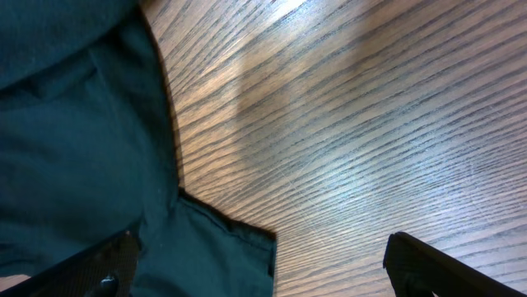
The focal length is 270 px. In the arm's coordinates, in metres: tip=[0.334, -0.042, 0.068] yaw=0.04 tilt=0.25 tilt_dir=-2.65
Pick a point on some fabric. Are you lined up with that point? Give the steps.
Fabric: pixel (88, 173)
Spot straight below the gripper: (291, 142)
Gap right in the picture ≈ -0.153 m
Gap up in the picture ≈ -0.043 m
Picture right, in the arm's axes = (cos(yaw), sin(yaw)) = (cos(0.04), sin(0.04)) = (0.999, 0.040)
Picture up, in the arm's axes = (-sin(yaw), cos(yaw)) = (-0.040, 0.999)
Move = gap right · picture right + gap up · picture up = -0.153 · (0.999, 0.040) + (-0.043) · (-0.040, 0.999) = (-0.151, -0.049) m
New position = tip + move = (0.334, -0.042) + (-0.151, -0.049) = (0.183, -0.091) m
Distance to move = √((-0.151)² + (-0.049)²) = 0.159 m
Lined up (within 0.02 m)? 0.159 ≥ 0.02, so no
